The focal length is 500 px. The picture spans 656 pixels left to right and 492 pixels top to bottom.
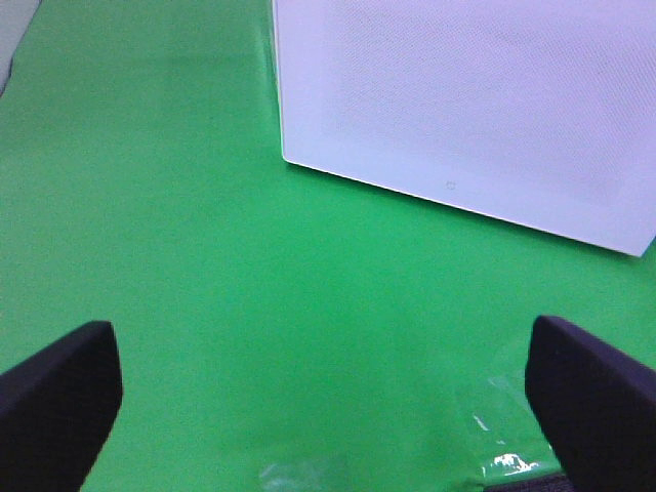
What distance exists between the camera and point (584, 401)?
10.0cm

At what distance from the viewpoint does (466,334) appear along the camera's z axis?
1.372 ft

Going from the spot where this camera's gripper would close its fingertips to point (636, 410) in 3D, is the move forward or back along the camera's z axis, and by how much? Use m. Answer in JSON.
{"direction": "back", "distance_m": 0.036}

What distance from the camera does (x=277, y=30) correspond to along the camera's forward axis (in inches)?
16.72

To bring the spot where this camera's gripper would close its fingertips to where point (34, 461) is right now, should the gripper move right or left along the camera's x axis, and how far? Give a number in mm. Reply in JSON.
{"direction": "left", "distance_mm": 50}

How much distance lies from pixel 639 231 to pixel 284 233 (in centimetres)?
30.9

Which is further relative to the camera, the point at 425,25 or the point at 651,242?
the point at 651,242

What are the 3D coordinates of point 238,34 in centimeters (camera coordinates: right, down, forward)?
(-13.3, -28.6, 76.9)

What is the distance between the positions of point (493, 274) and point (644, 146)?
15.7 centimetres

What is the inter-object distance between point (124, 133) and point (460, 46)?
1.383ft

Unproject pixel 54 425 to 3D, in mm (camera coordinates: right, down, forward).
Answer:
(-50, 37, 94)

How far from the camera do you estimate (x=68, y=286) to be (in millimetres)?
452

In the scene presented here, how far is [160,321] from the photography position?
1.400 ft

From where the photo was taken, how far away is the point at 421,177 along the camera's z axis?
44.6 centimetres

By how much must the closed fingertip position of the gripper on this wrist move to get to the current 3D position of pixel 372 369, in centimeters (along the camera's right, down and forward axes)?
(3.6, 8.2, 27.6)

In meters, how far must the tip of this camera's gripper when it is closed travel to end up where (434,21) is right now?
0.275

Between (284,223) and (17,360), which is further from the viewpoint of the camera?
(284,223)

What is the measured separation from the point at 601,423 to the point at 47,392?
3.97 inches

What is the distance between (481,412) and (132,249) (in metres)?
0.335

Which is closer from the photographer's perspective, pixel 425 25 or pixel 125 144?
pixel 425 25

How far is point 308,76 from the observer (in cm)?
43.9

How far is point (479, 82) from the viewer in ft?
1.173

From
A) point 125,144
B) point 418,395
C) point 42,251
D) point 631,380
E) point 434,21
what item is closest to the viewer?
point 631,380

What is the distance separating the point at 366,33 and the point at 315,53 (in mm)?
68

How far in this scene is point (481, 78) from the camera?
0.354 meters

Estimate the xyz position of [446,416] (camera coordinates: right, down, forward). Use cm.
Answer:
(8.8, 14.1, 37.1)

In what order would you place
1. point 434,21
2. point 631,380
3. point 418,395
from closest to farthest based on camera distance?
1. point 631,380
2. point 434,21
3. point 418,395
